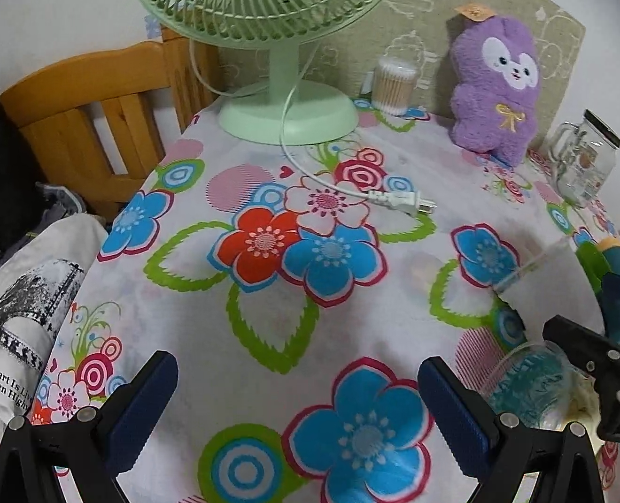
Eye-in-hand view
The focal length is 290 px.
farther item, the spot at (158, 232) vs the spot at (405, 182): The spot at (405, 182).
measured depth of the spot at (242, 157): 26.9 cm.
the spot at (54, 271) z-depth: 28.7 cm.
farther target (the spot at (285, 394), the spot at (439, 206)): The spot at (439, 206).
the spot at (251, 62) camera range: 35.6 cm.
